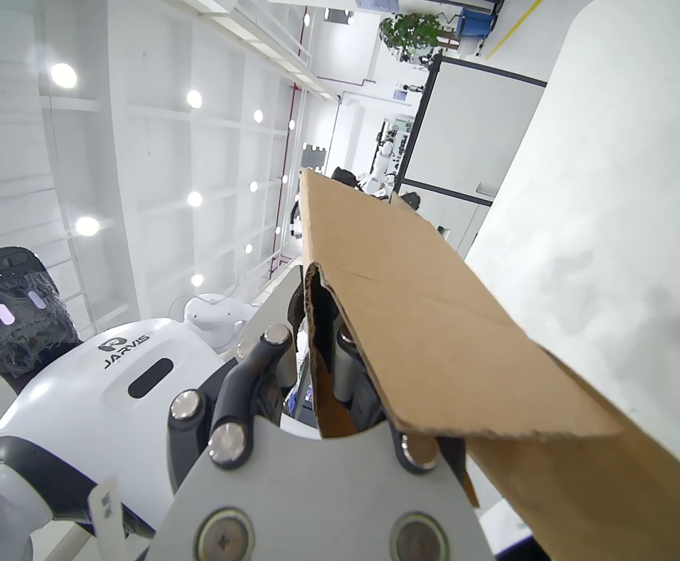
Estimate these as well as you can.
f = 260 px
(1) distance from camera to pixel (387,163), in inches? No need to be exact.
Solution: 75 inches.
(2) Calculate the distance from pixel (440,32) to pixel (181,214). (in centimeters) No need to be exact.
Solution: 534 centimeters.
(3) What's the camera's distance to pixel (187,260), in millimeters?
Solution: 5036 millimeters.
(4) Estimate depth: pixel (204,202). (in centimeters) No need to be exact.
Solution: 508 centimeters.
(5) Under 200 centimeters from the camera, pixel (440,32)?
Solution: No.
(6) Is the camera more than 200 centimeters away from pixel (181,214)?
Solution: Yes.
